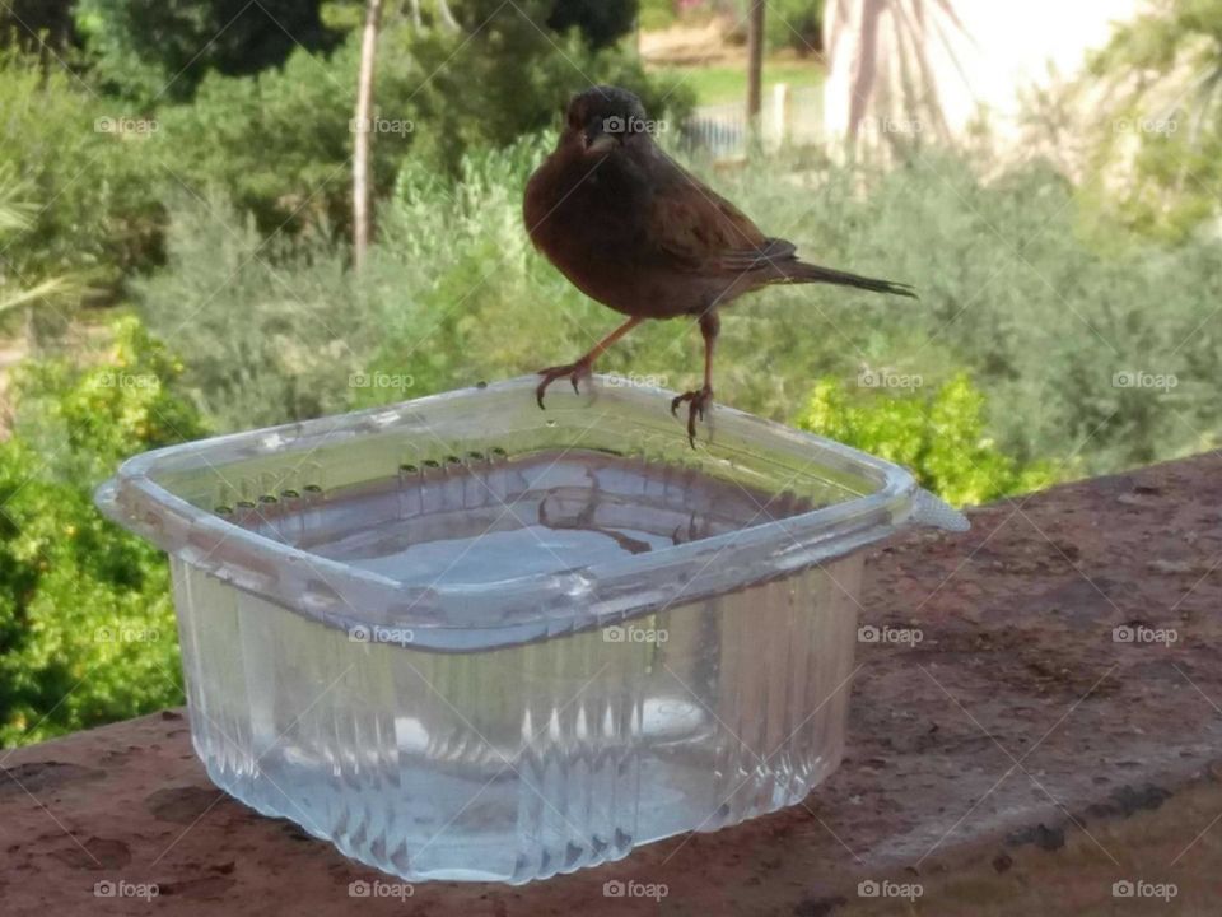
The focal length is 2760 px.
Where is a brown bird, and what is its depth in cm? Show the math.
Position in the image: (649, 234)
Edges: (550, 158), (913, 296)
Span in the image = √((913 − 550)² + (296 − 158)²) = 388 px
True span ≈ 8.7 cm
Distance from the camera = focal length × true span / span in the image = 2760 × 8.7 / 388 = 61.9 cm
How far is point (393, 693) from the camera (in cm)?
47.1
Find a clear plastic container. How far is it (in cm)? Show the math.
Position in the image: (517, 619)
Edges: (180, 625), (962, 524)
Span in the image = √((962 − 180)² + (625 − 524)²) = 788 px
True span ≈ 14.2 cm
Distance from the camera = focal length × true span / span in the image = 2760 × 14.2 / 788 = 49.7 cm
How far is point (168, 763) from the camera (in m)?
0.539
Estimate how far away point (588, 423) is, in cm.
57.5
